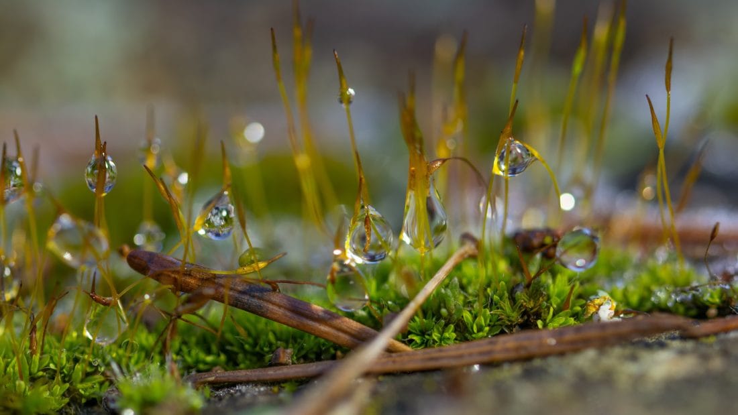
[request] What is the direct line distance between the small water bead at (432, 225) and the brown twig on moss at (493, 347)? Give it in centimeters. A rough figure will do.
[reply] 1
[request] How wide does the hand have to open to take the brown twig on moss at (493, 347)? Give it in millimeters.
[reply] 1
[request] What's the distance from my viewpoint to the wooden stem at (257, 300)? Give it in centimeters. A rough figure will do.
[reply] 4
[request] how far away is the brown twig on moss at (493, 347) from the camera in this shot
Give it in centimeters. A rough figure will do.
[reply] 4
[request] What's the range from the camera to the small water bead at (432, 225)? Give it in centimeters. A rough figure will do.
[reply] 4
